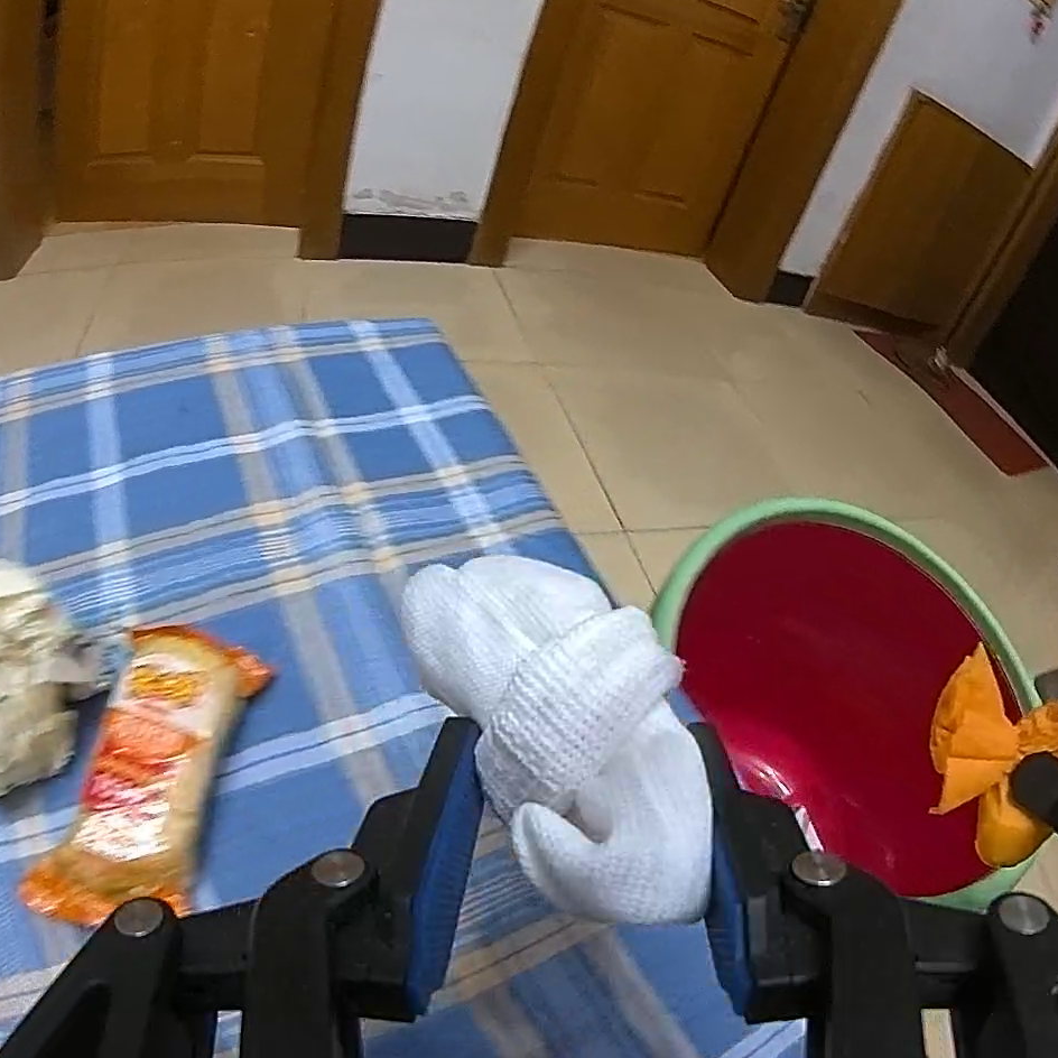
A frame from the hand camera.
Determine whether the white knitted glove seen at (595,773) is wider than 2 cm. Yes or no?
Yes.

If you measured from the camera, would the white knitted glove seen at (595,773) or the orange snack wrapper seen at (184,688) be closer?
white knitted glove

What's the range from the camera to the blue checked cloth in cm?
26.4

